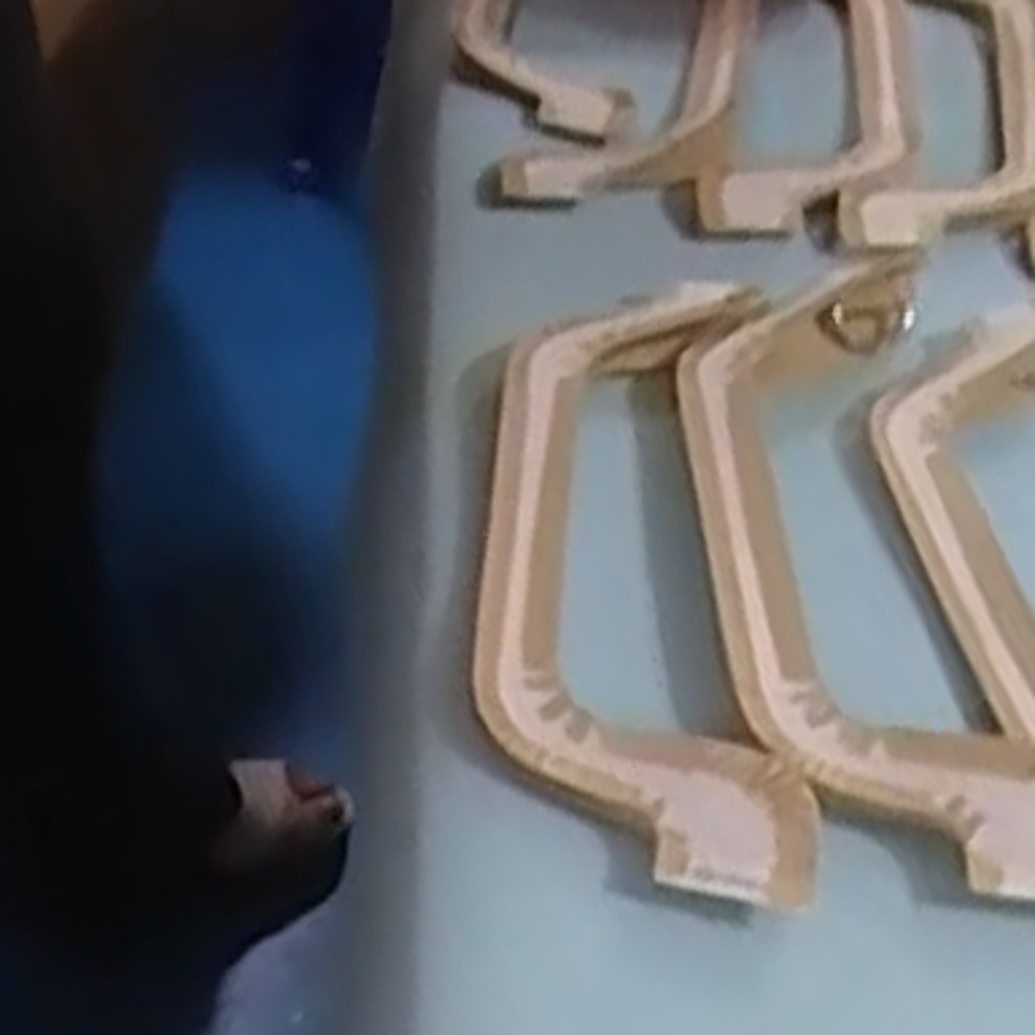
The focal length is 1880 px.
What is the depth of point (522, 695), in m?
0.525
